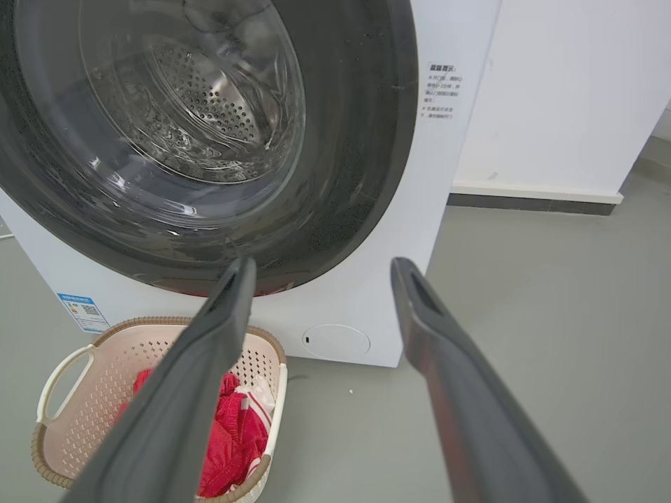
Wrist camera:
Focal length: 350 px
What depth does the camera see the surface at (636, 75) at in cm?
Approximately 79.5 cm.

Estimate, in the real 3D scene, the distance from the surface at (609, 477) to the surface at (636, 75). Give it in cm.
Roughly 84.5 cm.

delta depth the surface at (35, 362) vs the surface at (609, 477) in cm?
My estimate is 11.9 cm.

What's the spatial distance between the surface at (639, 57) and the surface at (126, 94) in cm?
It comes to 103.2 cm.

Is the surface at (126, 94) set back farther from the camera than the surface at (592, 404)? (Y/N)
N

